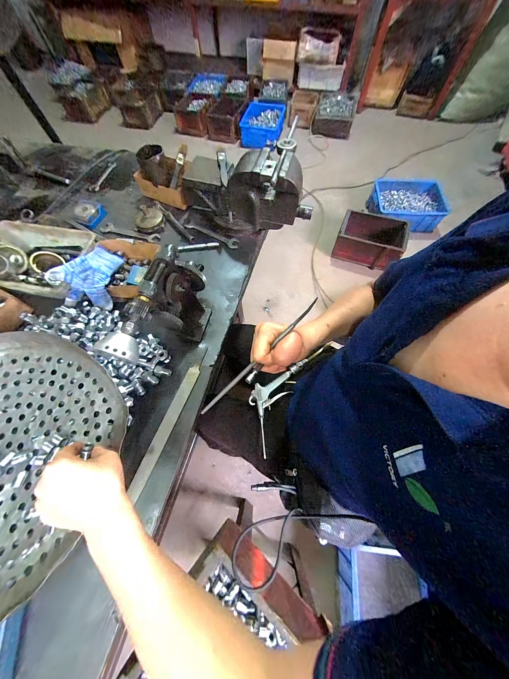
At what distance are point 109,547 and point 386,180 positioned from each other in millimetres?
2090

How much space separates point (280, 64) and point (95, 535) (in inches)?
119.77

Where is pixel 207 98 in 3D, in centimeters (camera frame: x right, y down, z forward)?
(-39.2, -201.5, 179.5)

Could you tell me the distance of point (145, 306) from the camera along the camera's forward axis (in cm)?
30.9

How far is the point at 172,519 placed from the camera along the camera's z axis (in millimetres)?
768

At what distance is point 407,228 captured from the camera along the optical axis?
47.87 inches

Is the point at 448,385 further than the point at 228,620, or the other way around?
the point at 228,620

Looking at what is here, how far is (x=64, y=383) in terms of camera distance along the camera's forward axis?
37.8cm

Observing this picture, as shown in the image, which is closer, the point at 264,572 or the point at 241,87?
the point at 264,572

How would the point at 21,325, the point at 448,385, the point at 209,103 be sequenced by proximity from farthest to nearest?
the point at 209,103 → the point at 21,325 → the point at 448,385

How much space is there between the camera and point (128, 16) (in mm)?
1547

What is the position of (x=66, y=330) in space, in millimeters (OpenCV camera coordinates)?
(-375, -19, 427)

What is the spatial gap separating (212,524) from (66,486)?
30.63 inches

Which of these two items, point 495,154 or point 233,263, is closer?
point 233,263

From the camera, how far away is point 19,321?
1.553 ft

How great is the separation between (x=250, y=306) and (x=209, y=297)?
25.58 inches

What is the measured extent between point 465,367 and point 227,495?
950mm

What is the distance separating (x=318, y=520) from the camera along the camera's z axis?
15.91 inches

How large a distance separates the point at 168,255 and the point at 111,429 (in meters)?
0.295

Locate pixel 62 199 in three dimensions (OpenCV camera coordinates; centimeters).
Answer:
(-57.4, -41.8, 64.0)

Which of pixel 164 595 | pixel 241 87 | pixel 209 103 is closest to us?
pixel 164 595

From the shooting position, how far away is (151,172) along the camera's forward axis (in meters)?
0.591

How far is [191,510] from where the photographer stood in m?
0.799
